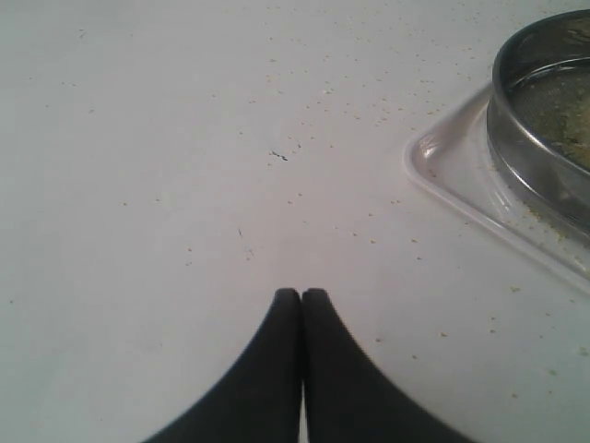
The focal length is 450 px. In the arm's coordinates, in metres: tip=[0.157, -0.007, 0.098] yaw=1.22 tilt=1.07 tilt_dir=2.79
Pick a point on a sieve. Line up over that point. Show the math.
Sieve: pixel (539, 101)
Where the gripper would land: (293, 432)
Error right in the image: about 0.176 m
Error up in the image: about 0.218 m
Image right, in the arm's axes = (cos(yaw), sin(yaw)) = (cos(1.22), sin(1.22)) = (0.344, 0.939)
Image up, in the arm's axes = (-sin(yaw), cos(yaw)) = (-0.939, 0.344)
Move = error right * image right + error up * image up = 0.176 * (0.344, 0.939) + 0.218 * (-0.939, 0.344) = (-0.144, 0.240) m
Target = tip + move = (0.157, -0.007) + (-0.144, 0.240) = (0.013, 0.233) m
Length of the move = sqrt((-0.144)^2 + 0.240^2) = 0.280 m
Lined up already (within 0.02 m)? 0.280 >= 0.02, so no
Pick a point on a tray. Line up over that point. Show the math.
Tray: pixel (447, 161)
Where the gripper would land: (293, 432)
Error right in the image: about 0.103 m
Error up in the image: about 0.167 m
Image right, in the arm's axes = (cos(yaw), sin(yaw)) = (cos(1.22), sin(1.22)) = (0.344, 0.939)
Image up, in the arm's axes = (-sin(yaw), cos(yaw)) = (-0.939, 0.344)
Move = error right * image right + error up * image up = 0.103 * (0.344, 0.939) + 0.167 * (-0.939, 0.344) = (-0.121, 0.154) m
Target = tip + move = (0.157, -0.007) + (-0.121, 0.154) = (0.036, 0.147) m
Length of the move = sqrt((-0.121)^2 + 0.154^2) = 0.196 m
Lined up already (within 0.02 m)? 0.196 >= 0.02, so no
